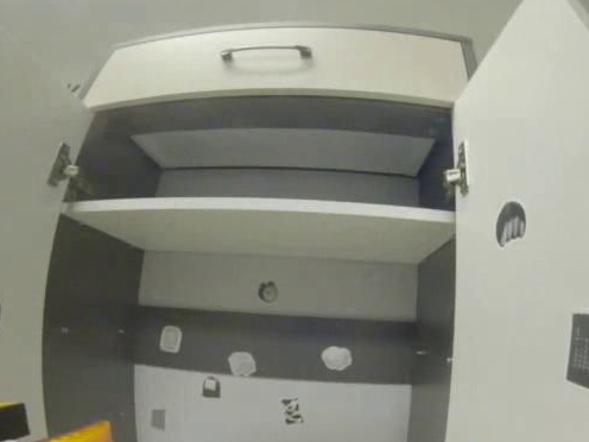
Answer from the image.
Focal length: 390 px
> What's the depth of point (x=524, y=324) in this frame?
Roughly 17.1 cm
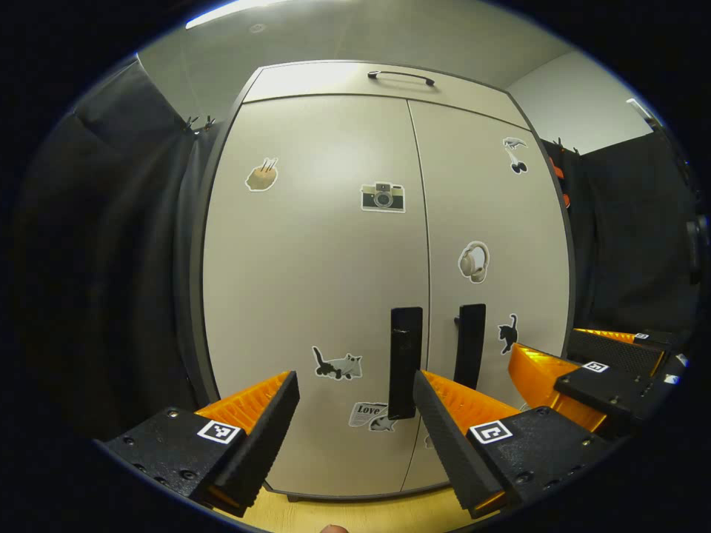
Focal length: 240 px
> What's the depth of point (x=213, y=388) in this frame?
Roughly 22.1 cm
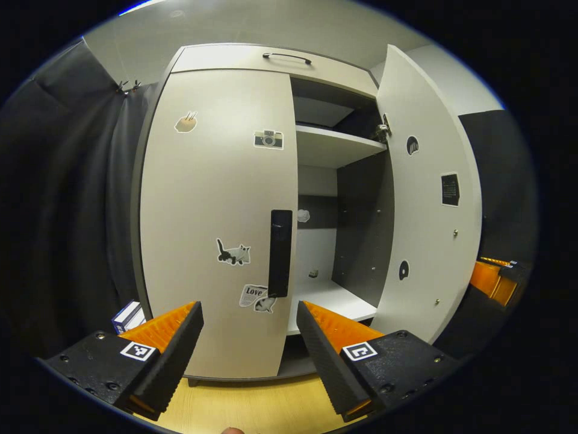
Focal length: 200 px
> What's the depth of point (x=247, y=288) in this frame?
Roughly 29.2 cm
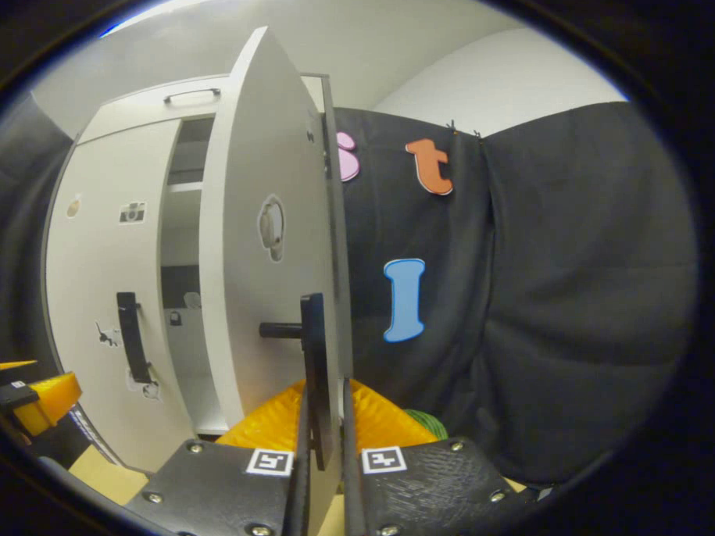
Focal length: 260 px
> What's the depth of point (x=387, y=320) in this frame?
Roughly 68.4 cm
